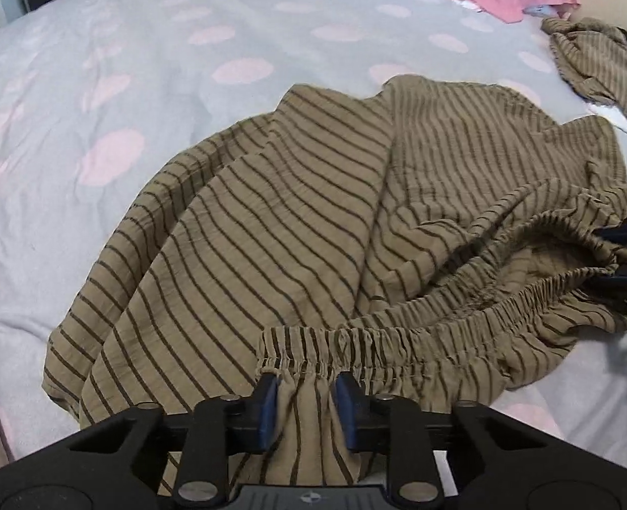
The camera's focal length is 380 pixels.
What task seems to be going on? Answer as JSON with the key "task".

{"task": "handling a striped garment on a bed"}

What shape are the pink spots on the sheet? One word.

Oval

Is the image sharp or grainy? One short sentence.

The image is a little soft and grainy, but the stripes are clear.

How far does the camera sit from pixel <63, 56>? Tell me briefly.

It's roughly 537 millimeters from the lens.

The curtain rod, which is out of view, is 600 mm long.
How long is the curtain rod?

600 mm long

